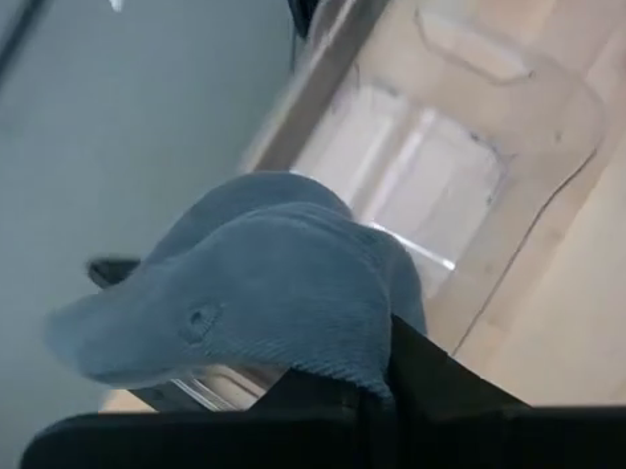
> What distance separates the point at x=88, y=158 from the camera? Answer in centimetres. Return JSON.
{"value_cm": 130.0}
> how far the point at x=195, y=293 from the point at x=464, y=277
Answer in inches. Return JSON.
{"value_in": 10.9}
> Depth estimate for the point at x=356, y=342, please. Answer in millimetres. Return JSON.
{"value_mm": 78}
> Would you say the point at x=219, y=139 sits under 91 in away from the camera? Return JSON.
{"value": true}
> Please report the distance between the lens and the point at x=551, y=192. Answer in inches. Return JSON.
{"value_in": 12.6}
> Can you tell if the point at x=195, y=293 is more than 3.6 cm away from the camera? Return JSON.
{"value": true}
